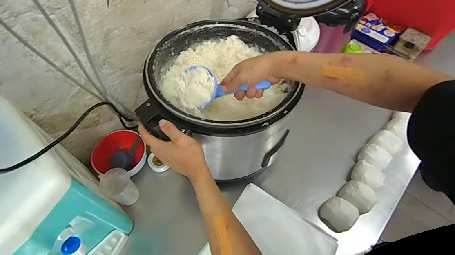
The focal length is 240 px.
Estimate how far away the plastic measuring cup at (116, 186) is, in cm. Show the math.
Endpoints: (98, 188), (137, 188)
Physical size: about 10.6 cm
Apparent size = 137 - 98 = 39 px
Depth = focal length * physical size / apparent size = 240 * 10.6 / 39 = 65.2 cm
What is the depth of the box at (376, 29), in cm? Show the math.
Endpoints: (357, 23), (393, 41)
Physical size: about 18.4 cm
Apparent size = sqrt((393 - 357)^2 + (41 - 23)^2) = 40 px
Depth = focal length * physical size / apparent size = 240 * 18.4 / 40 = 110.4 cm
